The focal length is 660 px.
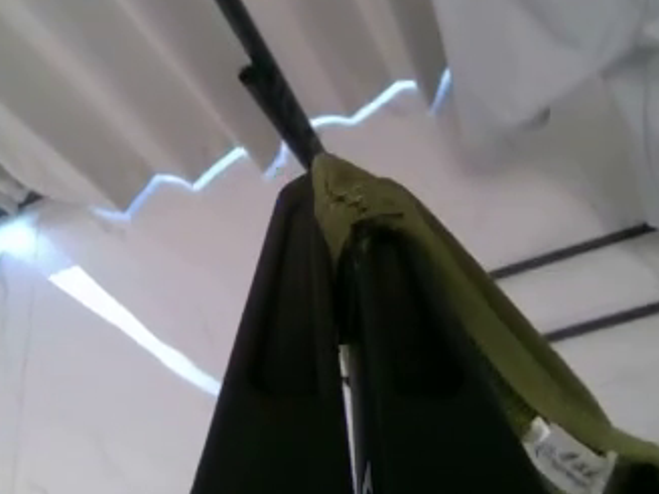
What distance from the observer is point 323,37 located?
4.488ft

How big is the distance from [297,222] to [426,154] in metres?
1.376

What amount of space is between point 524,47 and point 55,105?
1.018 m

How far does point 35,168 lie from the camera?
1.528m

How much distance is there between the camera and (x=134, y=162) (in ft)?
5.209

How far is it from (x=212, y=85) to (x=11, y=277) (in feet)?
2.571

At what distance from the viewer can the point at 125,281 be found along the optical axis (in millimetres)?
1538

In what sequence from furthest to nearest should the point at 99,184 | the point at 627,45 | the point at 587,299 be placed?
1. the point at 99,184
2. the point at 587,299
3. the point at 627,45

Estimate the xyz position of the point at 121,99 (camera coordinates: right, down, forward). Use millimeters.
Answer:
(-455, -322, 1389)

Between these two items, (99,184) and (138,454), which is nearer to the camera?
(138,454)

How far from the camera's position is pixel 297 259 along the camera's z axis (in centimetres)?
8.2

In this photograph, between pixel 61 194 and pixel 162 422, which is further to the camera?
pixel 61 194

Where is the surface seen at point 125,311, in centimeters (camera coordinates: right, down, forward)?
(-47.2, 15.0, 149.5)

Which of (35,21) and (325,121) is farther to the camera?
(325,121)

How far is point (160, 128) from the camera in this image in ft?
4.861

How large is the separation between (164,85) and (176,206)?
0.325m

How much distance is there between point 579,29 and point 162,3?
2.636ft

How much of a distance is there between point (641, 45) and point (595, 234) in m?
0.596

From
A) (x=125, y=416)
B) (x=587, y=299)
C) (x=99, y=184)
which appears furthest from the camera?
(x=99, y=184)

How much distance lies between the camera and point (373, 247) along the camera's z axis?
8.6cm

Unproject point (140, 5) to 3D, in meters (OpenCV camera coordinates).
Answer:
(-0.360, -0.460, 1.197)

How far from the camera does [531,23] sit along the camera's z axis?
0.761 metres

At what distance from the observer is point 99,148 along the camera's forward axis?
150.9 cm
